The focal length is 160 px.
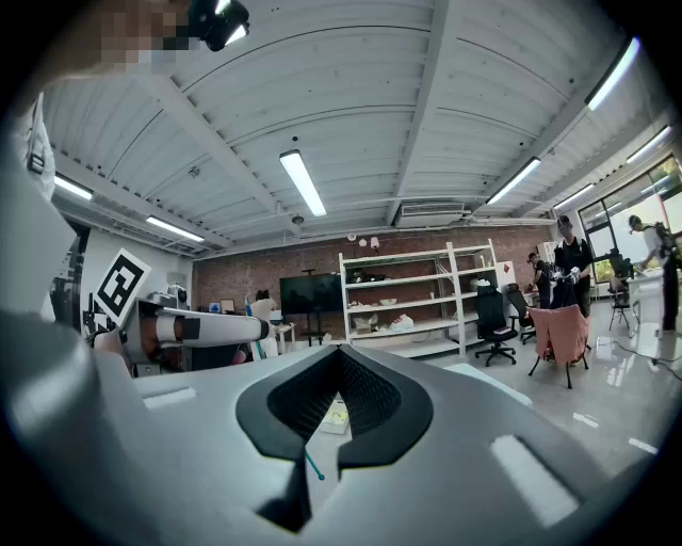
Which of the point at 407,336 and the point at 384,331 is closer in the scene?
the point at 384,331

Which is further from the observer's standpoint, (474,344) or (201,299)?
(201,299)

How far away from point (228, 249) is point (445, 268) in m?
5.260

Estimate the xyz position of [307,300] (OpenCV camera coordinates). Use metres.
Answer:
(-0.616, 0.558, 2.863)

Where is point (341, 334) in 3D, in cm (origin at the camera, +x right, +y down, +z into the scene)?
(0.2, 128.4, 306.4)

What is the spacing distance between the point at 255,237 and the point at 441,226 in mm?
4340

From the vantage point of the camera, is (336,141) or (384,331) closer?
(336,141)

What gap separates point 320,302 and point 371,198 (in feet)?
6.658

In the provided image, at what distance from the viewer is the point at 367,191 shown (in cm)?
241.5

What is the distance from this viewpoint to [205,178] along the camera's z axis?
158.7 cm

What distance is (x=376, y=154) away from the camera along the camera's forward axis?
5.460ft

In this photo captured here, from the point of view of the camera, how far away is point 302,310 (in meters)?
2.850

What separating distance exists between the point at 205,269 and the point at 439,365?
19.332 feet

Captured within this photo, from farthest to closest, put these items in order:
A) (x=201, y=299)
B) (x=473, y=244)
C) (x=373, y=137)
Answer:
(x=201, y=299) → (x=473, y=244) → (x=373, y=137)

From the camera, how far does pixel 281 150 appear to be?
149.1 centimetres

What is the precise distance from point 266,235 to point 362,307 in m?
2.778

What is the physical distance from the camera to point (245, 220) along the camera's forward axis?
284.0 cm

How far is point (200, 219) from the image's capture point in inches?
96.82

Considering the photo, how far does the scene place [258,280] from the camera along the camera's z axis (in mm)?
3510

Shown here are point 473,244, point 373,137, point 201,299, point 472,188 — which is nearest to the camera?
point 373,137

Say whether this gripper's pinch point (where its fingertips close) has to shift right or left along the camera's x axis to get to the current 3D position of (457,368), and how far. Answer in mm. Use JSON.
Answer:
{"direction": "right", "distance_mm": 810}

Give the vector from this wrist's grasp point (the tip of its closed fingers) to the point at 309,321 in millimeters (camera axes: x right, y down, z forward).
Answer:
(-591, 925, 2814)

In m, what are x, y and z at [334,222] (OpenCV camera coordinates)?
(-0.159, -1.024, 3.423)

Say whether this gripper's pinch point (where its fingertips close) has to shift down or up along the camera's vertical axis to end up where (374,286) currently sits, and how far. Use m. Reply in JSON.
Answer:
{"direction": "down", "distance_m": 0.247}

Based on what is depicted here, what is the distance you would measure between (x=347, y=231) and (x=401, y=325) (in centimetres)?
207.3

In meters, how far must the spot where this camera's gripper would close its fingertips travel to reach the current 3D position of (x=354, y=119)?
1.855

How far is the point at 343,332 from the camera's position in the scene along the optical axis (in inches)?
120.67
